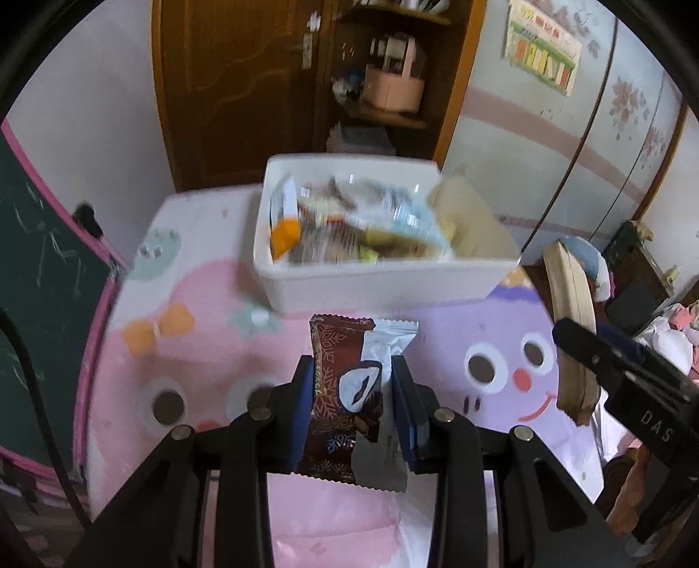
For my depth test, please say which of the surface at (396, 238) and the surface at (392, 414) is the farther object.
the surface at (396, 238)

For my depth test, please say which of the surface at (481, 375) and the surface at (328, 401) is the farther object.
the surface at (481, 375)

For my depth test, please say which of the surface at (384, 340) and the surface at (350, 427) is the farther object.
the surface at (384, 340)

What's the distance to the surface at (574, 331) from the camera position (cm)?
~11.2 cm

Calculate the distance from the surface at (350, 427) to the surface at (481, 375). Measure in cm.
~24.5 cm

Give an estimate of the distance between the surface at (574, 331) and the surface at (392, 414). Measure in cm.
~11.6 cm

